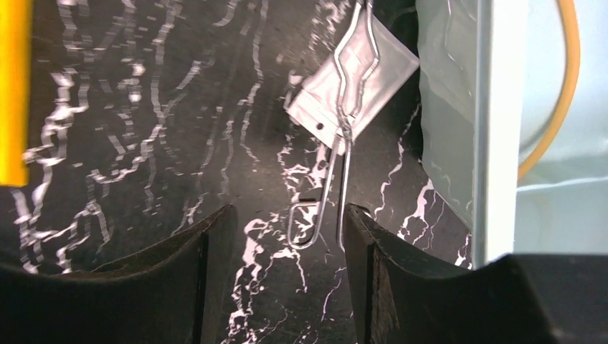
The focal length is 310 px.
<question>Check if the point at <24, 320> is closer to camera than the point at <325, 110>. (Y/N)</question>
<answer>Y</answer>
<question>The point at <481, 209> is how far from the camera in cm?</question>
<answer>12.8 centimetres</answer>
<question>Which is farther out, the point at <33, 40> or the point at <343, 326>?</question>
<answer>The point at <343, 326></answer>
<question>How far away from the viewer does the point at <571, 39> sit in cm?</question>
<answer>23.5 centimetres</answer>
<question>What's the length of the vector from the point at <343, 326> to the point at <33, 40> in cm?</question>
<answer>37.0 centimetres</answer>
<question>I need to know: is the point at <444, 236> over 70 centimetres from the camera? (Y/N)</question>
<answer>N</answer>
